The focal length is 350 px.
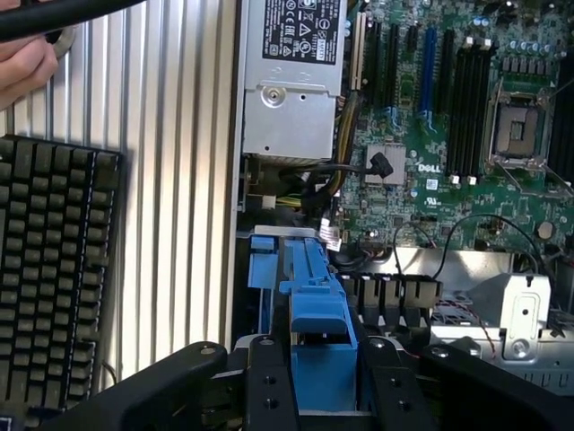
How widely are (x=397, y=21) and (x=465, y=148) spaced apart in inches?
6.42

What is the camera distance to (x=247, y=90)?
0.244m

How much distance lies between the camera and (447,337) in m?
0.345

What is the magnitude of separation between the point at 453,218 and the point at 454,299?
0.098 m

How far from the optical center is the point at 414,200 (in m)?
0.414

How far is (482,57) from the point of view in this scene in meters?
0.395

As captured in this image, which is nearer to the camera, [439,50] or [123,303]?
[439,50]

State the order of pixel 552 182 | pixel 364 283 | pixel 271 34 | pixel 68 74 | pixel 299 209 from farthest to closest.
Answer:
1. pixel 552 182
2. pixel 68 74
3. pixel 299 209
4. pixel 364 283
5. pixel 271 34

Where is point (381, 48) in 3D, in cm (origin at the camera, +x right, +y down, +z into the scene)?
(10.5, -19.0, 38.9)

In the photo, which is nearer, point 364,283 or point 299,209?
point 364,283

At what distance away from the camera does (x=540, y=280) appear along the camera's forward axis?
0.346 m

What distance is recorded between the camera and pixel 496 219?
420 mm

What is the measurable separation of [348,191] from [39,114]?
360 mm

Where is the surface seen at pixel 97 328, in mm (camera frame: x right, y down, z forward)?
(-213, 123, 394)

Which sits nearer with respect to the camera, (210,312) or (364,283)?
(364,283)

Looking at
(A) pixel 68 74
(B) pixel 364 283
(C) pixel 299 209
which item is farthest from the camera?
(A) pixel 68 74

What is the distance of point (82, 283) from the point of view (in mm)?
384

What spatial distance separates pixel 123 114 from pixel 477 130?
408mm

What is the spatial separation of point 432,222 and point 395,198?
5.4cm

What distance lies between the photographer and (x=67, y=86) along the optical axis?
39.2 cm

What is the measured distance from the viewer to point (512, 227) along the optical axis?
1.388ft

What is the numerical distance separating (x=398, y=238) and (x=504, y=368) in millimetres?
169

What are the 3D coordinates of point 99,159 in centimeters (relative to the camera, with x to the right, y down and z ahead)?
(-20.0, -6.4, 37.4)
